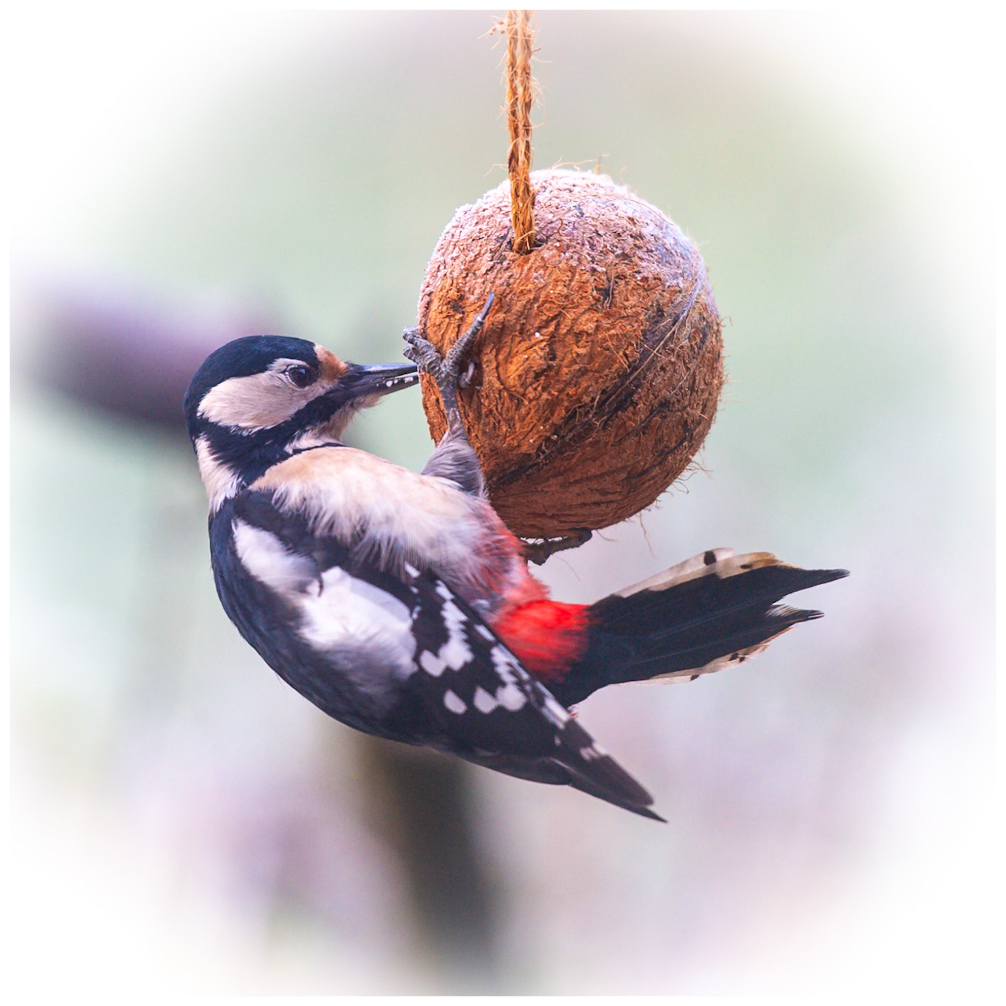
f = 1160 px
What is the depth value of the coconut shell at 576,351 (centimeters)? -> About 35.5 centimeters from the camera.
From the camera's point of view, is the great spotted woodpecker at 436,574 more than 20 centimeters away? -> Yes.
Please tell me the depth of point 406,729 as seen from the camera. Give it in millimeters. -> It's 355 millimeters away.
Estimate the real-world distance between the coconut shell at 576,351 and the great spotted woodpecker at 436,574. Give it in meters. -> Somewhere around 0.083 meters.
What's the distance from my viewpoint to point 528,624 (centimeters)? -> It's roughly 37.3 centimeters from the lens.
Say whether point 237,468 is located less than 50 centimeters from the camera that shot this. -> Yes.
